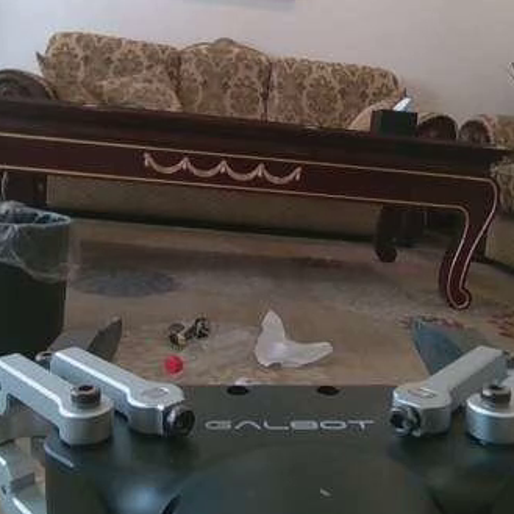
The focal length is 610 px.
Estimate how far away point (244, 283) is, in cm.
191.2
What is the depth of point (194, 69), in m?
3.461
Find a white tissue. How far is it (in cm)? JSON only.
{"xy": [274, 350], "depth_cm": 126.2}
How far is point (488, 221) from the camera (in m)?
1.830
